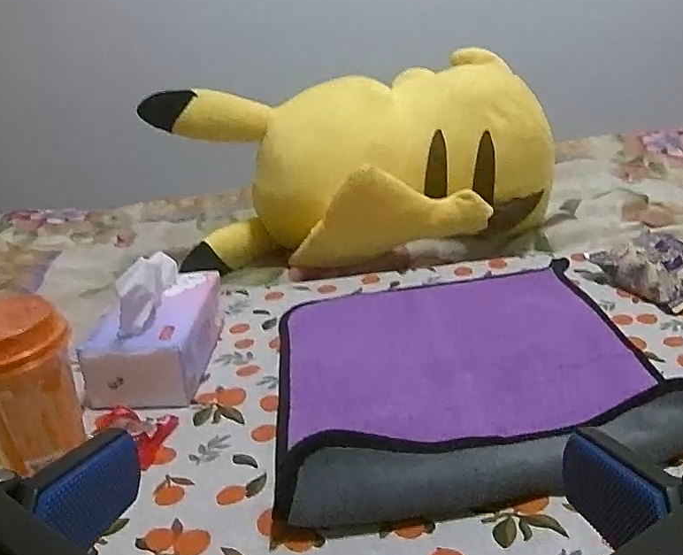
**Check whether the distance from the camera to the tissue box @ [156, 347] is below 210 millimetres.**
no

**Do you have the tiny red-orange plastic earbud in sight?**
no

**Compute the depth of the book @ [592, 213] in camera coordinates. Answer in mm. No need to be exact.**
This photo doesn't show any book.

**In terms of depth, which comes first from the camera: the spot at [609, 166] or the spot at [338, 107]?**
the spot at [338, 107]

